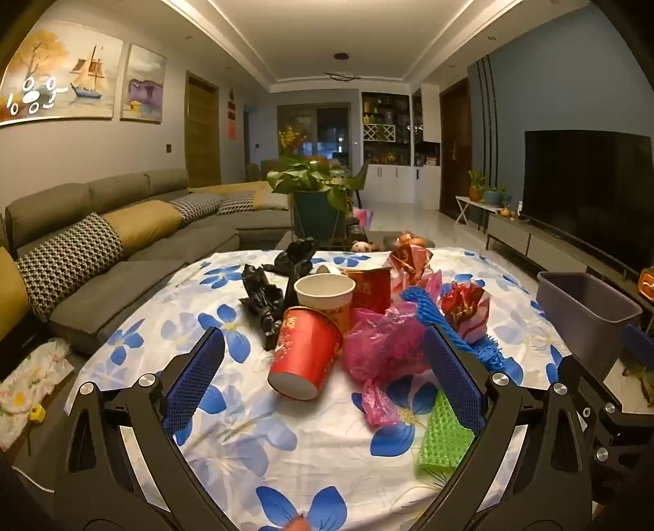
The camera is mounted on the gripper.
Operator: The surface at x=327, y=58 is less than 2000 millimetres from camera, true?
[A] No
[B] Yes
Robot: [A] No
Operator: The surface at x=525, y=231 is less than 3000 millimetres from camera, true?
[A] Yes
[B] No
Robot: [A] Yes
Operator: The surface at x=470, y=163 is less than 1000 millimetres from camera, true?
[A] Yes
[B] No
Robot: [B] No
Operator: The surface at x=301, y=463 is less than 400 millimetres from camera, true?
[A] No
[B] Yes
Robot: [B] Yes
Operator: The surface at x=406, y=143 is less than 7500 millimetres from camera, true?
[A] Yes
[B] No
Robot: [A] Yes
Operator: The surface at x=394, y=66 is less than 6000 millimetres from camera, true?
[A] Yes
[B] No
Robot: [A] Yes
